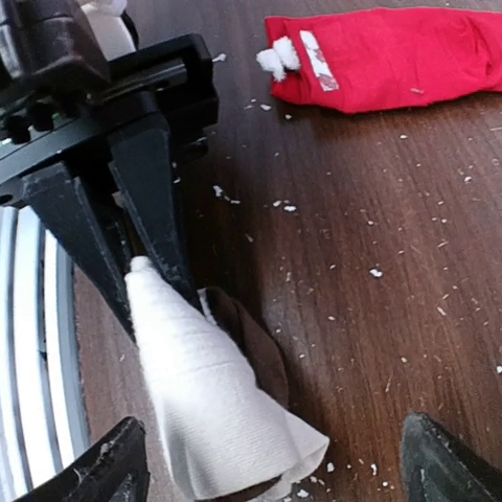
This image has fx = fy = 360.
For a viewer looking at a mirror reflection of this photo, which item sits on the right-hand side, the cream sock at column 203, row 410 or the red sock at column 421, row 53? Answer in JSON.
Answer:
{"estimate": "the cream sock"}
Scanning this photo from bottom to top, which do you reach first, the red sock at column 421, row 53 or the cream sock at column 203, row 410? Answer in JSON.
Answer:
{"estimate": "the cream sock"}
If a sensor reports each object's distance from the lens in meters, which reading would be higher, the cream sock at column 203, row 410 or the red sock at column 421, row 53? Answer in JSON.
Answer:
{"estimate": "the red sock"}
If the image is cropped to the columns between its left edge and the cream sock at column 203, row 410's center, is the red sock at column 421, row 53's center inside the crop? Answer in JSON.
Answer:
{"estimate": "no"}
